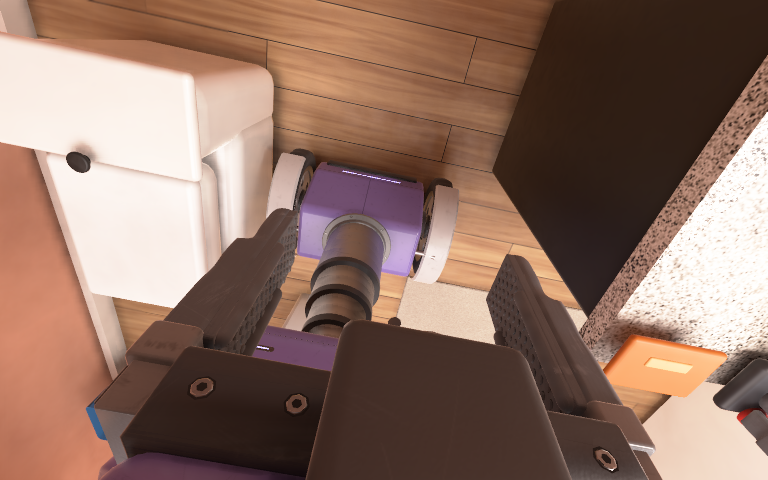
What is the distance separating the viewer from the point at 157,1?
1013 millimetres

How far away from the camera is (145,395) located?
0.07 meters

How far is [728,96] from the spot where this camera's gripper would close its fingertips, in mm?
491

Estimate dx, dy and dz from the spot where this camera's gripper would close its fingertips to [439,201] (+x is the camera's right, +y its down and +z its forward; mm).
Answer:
(154, -119, 813)

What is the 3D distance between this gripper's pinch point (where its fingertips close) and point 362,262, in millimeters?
607

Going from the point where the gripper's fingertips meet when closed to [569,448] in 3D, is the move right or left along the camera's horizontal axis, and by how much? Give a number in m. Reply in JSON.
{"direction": "right", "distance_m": 0.030}

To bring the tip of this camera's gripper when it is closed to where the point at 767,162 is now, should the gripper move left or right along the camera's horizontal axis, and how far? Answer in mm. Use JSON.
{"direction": "right", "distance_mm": 396}

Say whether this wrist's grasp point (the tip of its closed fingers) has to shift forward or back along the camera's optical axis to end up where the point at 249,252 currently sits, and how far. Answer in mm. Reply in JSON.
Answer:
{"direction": "back", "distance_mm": 43}

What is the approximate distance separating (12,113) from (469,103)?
1124 millimetres

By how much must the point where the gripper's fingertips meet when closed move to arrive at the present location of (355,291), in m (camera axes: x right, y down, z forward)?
(-0.064, 0.097, 0.529)

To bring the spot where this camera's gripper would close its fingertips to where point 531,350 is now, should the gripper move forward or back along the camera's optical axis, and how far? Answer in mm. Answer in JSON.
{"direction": "back", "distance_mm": 42}

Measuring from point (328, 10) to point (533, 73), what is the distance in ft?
2.08

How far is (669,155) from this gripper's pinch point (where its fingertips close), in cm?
50.0

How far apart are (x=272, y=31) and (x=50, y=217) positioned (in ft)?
3.74

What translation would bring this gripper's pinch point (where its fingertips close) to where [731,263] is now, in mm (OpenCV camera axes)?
(422, 21, 257)

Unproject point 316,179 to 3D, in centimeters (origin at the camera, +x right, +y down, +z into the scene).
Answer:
(-19.9, -17.8, 99.3)

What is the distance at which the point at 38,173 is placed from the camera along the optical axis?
4.042 feet

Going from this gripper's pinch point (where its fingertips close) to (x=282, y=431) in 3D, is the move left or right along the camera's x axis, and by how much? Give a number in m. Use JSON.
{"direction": "left", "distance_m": 0.024}

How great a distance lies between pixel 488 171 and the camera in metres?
1.21

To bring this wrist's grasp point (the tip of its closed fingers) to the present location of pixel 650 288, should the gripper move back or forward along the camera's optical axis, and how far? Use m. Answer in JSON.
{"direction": "forward", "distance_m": 0.283}
